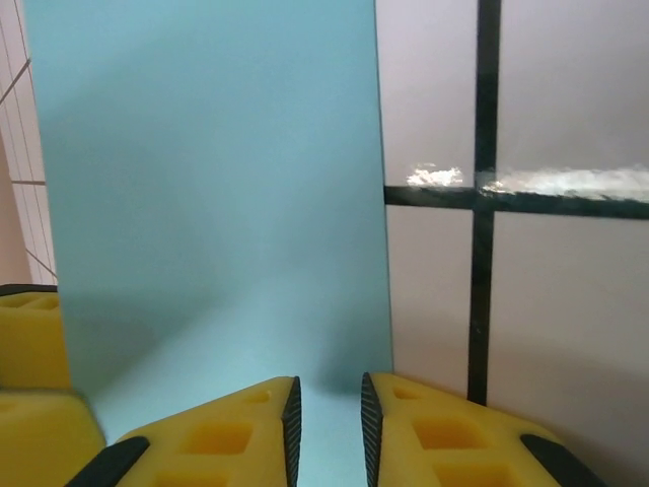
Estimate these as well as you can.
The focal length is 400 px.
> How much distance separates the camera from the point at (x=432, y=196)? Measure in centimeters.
The camera is 7.7 centimeters from the point at (x=432, y=196).
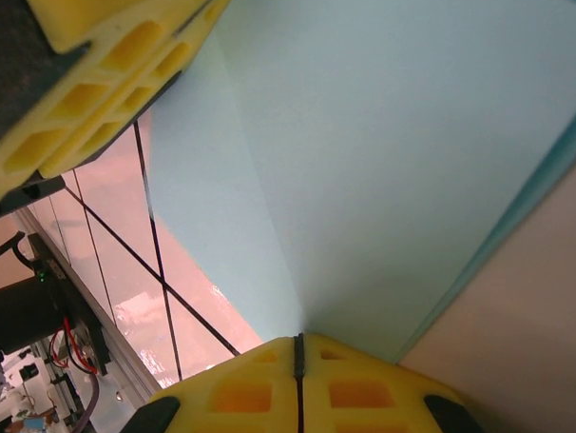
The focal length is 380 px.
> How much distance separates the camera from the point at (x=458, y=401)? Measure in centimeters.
The camera is 6.4 centimeters from the point at (x=458, y=401).
